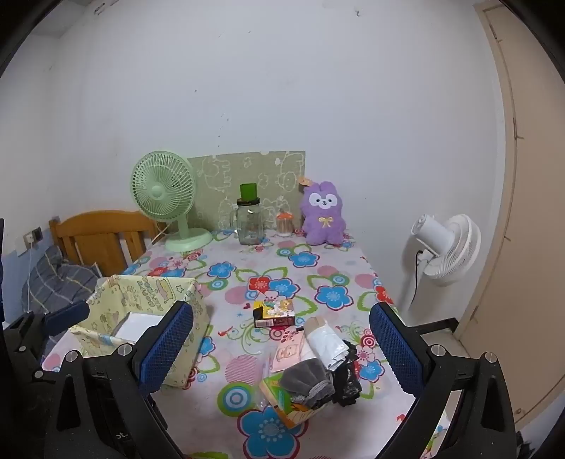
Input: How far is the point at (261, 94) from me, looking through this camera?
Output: The depth is 61.6 cm.
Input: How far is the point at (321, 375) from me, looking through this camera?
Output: The depth is 21.2 cm.
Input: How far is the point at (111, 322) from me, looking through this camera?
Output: The depth is 29.3 cm.
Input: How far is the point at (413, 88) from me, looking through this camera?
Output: The depth is 56.4 cm.
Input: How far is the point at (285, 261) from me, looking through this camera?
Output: The depth is 57.6 cm.
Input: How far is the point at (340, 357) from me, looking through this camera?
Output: The depth is 22.7 cm.
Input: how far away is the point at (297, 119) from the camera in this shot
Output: Looks like 65.2 cm.
